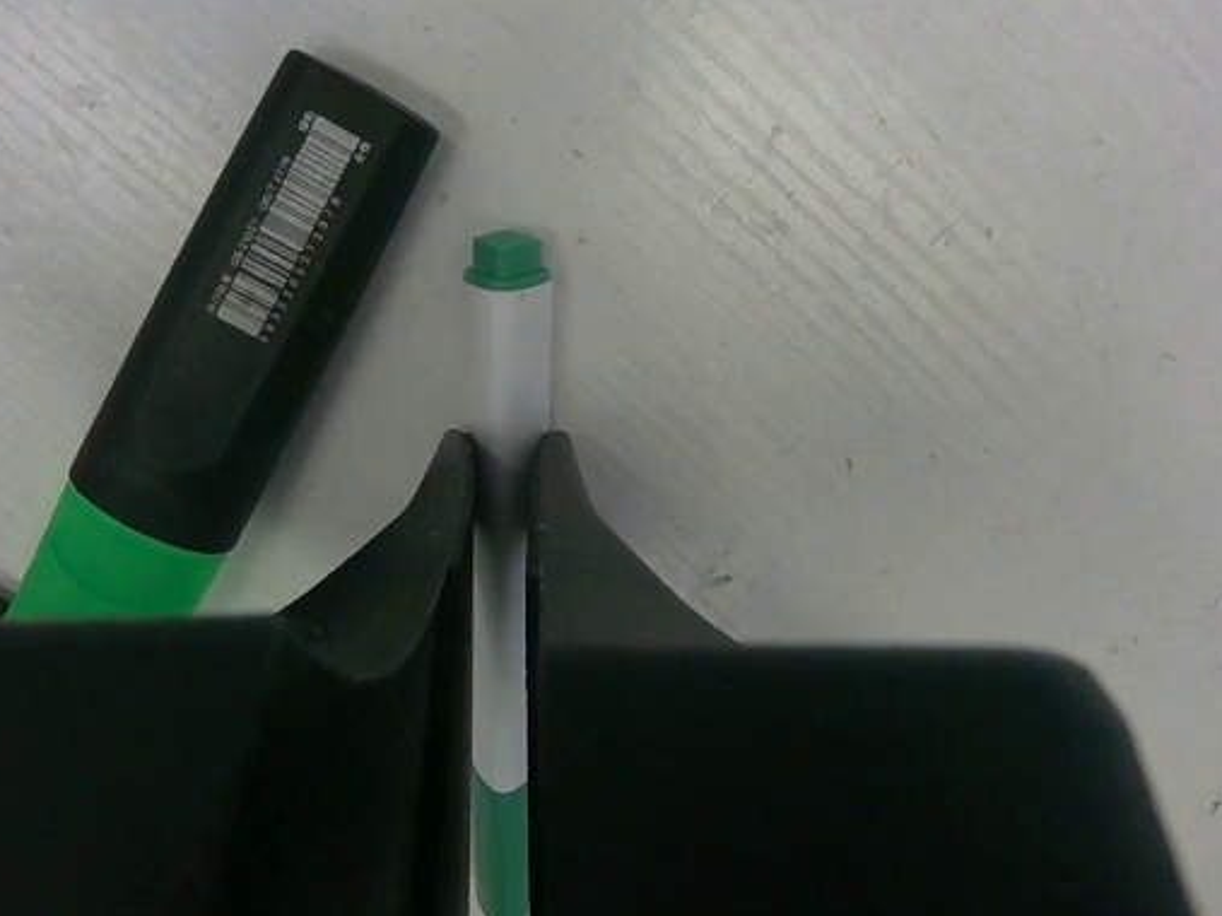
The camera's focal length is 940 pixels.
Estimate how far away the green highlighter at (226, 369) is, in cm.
13.2
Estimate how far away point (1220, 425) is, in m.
0.148
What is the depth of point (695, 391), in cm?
14.8
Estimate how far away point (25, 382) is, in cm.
14.9
